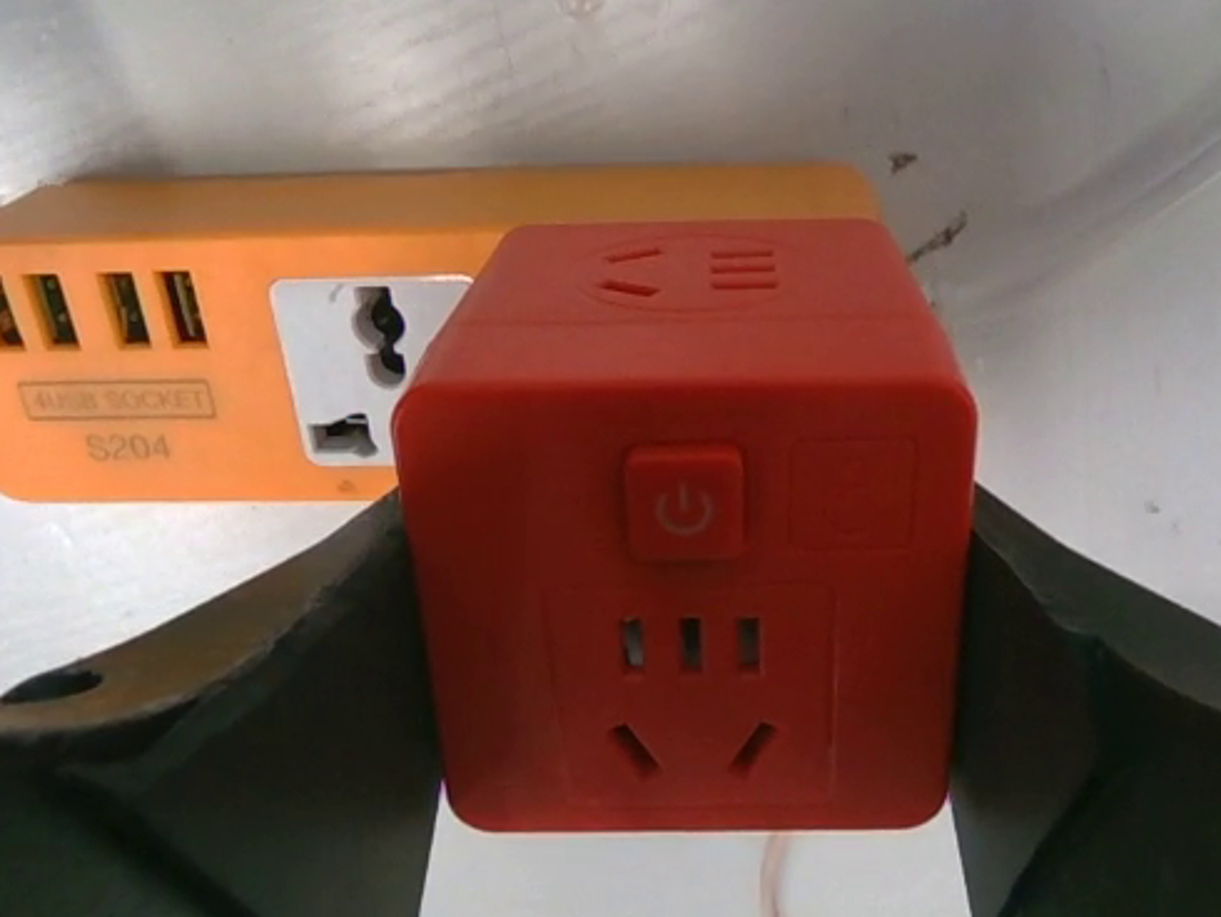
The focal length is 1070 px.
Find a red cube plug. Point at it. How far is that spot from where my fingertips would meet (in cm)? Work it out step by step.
Where the fingertips would meet: pixel (686, 472), depth ≈ 14.9 cm
Red cube plug: pixel (686, 509), depth ≈ 10.0 cm
Ahead = object depth - fingertip depth = 10.0 - 14.9 = -4.9 cm
Right of the fingertips ≈ 0.0 cm
Down from the fingertips ≈ -0.2 cm
Distance = sqrt(ahead^2 + right^2 + down^2) = sqrt((-4.9)^2 + 0.0^2 + (-0.2)^2) = 4.9 cm
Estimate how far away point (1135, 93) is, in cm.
17.8
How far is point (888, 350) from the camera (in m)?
0.104
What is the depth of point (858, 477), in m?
0.101
